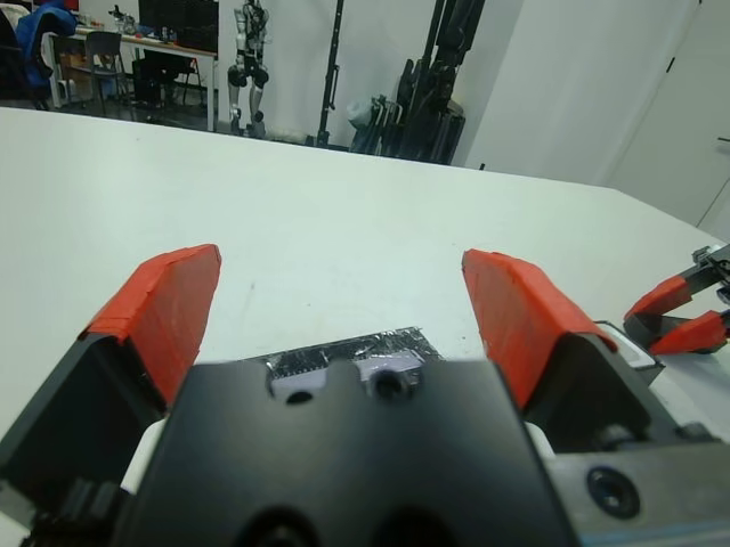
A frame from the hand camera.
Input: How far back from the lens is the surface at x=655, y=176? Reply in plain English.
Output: That's 8.1 ft.
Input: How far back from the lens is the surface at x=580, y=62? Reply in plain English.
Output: That's 7.5 ft.
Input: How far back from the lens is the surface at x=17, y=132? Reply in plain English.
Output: That's 1.3 ft.
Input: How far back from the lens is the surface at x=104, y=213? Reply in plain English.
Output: That's 0.9 ft.
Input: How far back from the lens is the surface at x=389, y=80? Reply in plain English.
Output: That's 9.0 ft.
